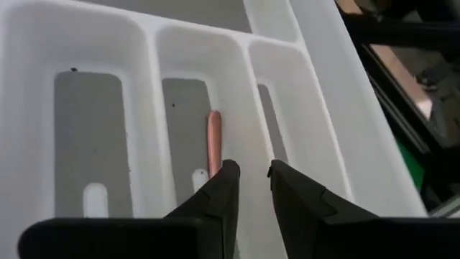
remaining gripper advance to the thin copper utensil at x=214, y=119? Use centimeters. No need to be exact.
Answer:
Still 6 centimeters.
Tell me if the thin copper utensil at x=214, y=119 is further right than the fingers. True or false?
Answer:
False.
